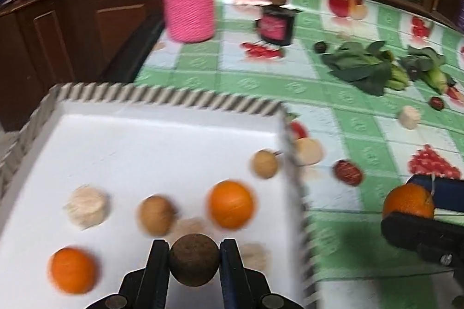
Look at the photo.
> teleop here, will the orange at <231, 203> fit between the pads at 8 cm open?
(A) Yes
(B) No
A
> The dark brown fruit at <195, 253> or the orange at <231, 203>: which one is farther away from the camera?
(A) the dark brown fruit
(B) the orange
B
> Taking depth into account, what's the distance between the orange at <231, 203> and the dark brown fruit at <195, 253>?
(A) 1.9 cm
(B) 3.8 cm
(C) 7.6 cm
C
